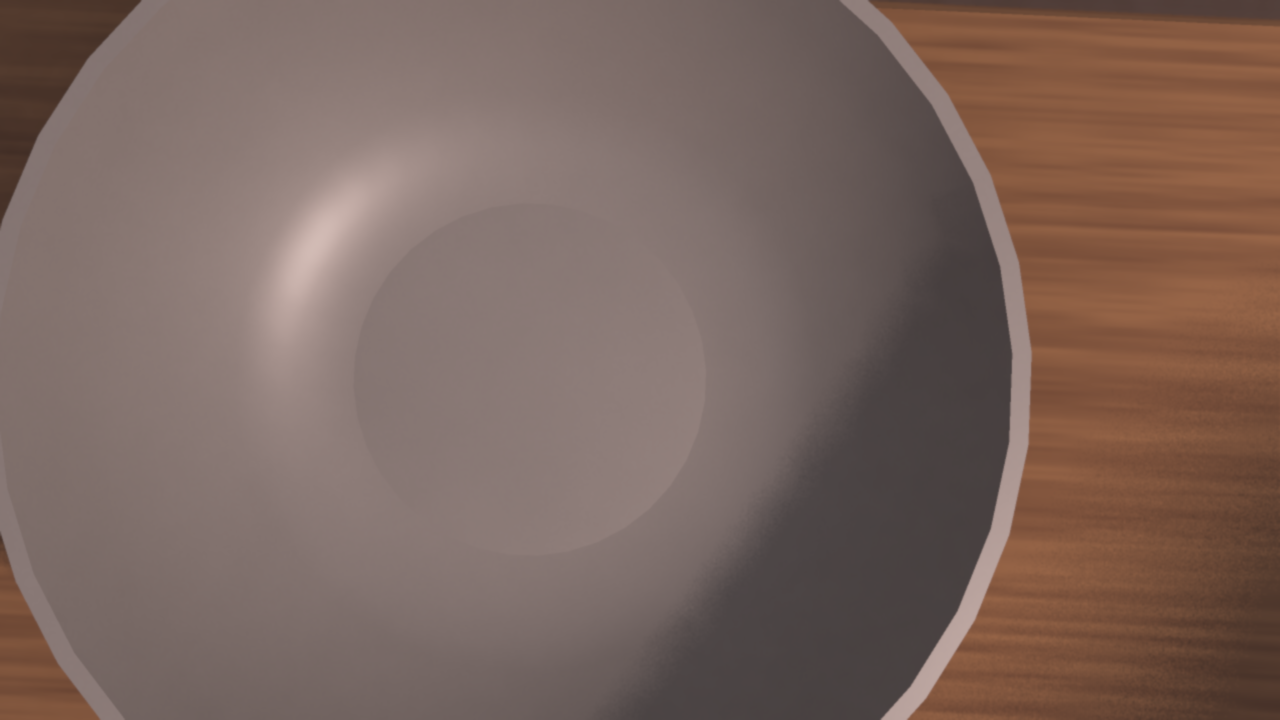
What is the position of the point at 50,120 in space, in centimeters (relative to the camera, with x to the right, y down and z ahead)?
(-9.2, -3.8, 20.2)

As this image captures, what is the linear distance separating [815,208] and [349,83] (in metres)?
0.09

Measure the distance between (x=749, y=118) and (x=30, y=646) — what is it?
0.17m

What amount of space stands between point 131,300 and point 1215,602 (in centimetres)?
21.1

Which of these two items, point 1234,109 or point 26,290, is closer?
point 26,290

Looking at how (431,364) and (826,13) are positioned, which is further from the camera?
(431,364)

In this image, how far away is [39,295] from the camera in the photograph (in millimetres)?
208

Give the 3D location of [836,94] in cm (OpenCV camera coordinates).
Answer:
(3.3, -4.5, 21.8)

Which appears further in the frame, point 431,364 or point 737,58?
point 431,364

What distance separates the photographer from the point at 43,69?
253mm

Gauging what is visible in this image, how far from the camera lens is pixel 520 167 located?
0.814 ft

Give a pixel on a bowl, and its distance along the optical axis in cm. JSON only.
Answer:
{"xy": [507, 364], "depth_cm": 24.8}

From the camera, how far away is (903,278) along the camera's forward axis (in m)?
0.22

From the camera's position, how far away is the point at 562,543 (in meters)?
0.25

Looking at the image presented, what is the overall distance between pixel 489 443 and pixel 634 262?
0.04m

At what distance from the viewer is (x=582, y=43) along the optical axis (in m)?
0.23

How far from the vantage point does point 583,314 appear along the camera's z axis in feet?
0.81

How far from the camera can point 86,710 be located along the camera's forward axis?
0.25 metres
